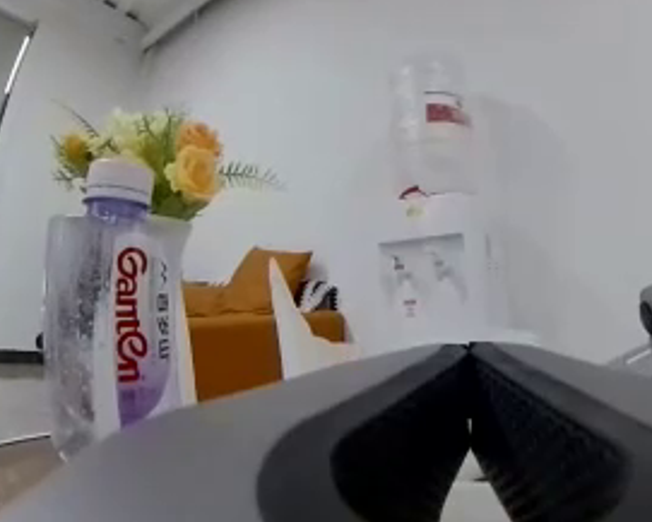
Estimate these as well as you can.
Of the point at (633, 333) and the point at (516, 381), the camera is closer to the point at (516, 381).
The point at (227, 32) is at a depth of two thousand four hundred eleven millimetres.
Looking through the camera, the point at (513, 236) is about one thousand forty-four millimetres away.
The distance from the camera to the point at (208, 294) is one thousand seven hundred ninety millimetres.
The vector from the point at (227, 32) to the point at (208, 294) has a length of one thousand eight hundred sixty-five millimetres.
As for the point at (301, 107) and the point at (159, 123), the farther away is the point at (301, 107).
